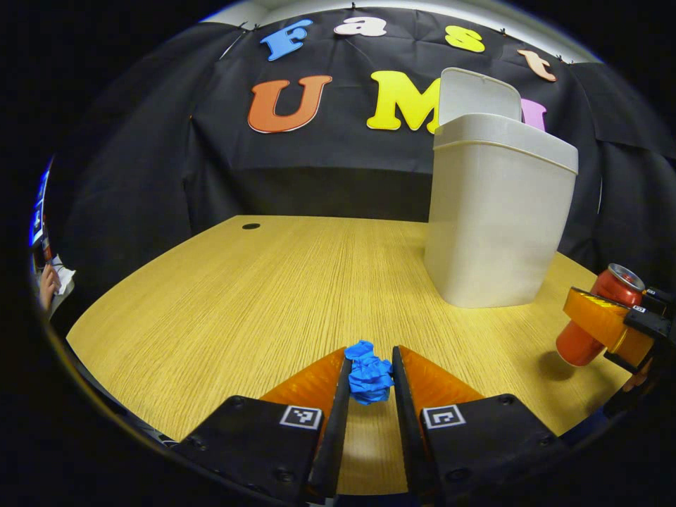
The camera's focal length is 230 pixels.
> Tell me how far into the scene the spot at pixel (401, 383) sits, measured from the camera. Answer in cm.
9.4 centimetres
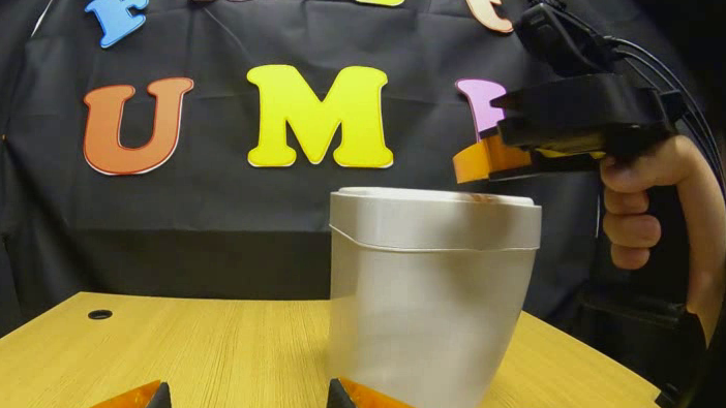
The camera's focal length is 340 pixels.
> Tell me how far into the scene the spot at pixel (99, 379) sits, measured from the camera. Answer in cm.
25.8 centimetres
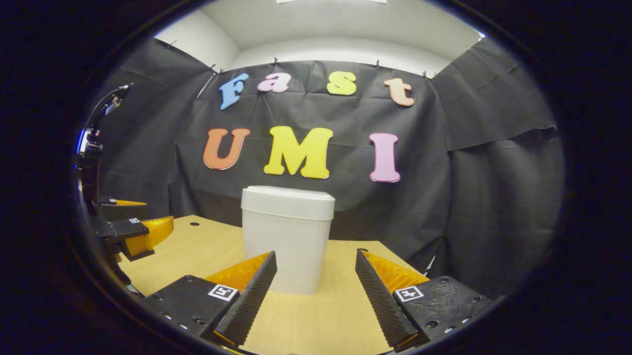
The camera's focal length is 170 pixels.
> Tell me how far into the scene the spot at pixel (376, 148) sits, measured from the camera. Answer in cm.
79.4 centimetres
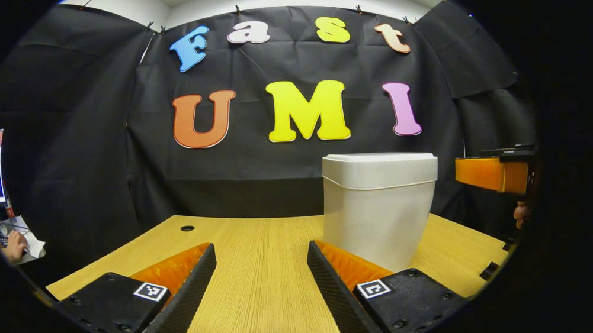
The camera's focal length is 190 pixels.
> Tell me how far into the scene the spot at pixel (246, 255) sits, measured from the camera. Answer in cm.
41.2 centimetres
